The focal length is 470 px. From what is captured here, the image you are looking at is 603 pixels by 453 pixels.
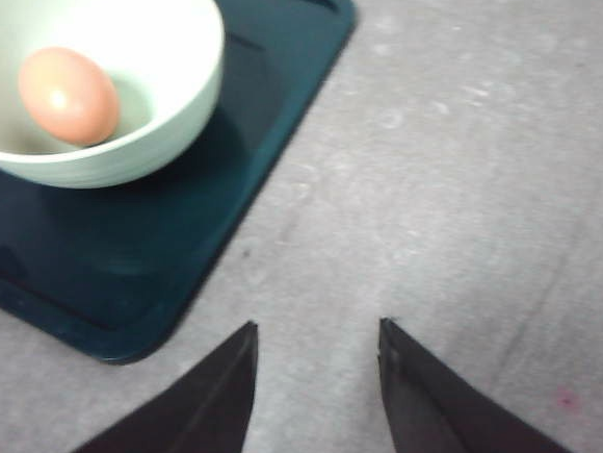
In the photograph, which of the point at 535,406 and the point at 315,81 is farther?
the point at 315,81

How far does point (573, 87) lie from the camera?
283mm

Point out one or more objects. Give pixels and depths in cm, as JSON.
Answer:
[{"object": "egg", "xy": [69, 96], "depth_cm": 22.6}]

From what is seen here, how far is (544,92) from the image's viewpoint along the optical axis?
281mm

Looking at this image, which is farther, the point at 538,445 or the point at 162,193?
the point at 162,193

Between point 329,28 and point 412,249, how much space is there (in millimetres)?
161

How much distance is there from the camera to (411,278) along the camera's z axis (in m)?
0.228

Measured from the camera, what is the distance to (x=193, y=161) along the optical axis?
0.261 meters

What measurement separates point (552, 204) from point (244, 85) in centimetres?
18.7

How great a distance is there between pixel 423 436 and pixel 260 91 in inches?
9.26

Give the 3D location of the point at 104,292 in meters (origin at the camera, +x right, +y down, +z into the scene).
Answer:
(-0.093, 0.031, 0.226)

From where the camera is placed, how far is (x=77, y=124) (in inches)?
9.04

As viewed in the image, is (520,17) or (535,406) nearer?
(535,406)

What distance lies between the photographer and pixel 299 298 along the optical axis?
0.225 m

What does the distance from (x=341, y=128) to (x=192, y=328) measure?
0.138 metres

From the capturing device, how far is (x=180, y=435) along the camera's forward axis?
0.074m

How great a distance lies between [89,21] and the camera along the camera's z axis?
25.6cm

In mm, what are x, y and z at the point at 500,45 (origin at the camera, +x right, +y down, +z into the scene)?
(129, -117, 301)
